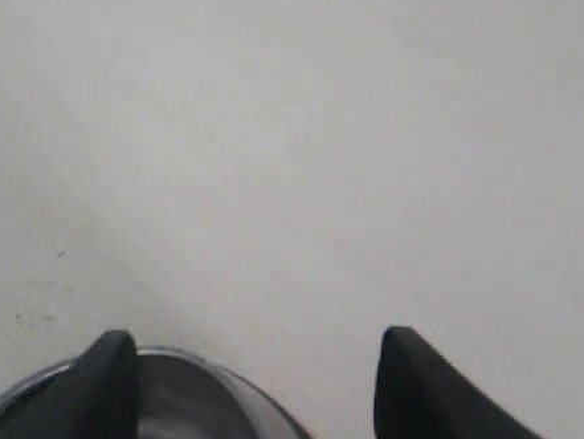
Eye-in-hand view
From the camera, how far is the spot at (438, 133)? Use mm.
266 mm.
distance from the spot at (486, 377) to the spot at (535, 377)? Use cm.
1.5 cm.
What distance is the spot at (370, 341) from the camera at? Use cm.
23.9 cm.
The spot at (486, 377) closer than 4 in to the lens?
No.
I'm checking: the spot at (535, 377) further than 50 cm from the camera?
No.
